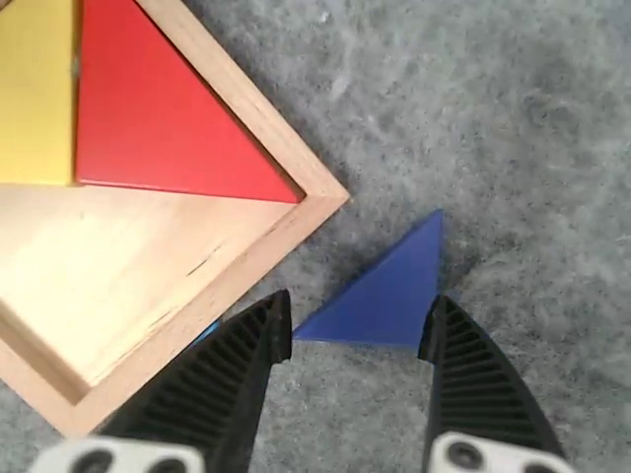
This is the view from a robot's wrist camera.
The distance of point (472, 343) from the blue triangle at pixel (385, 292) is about 0.049 metres.
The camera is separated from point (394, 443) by 0.166 metres.
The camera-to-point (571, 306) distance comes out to 0.167 metres.
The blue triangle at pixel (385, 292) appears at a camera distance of 0.152 metres.
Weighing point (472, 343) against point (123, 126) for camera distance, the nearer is point (472, 343).
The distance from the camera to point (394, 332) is 0.153 metres.
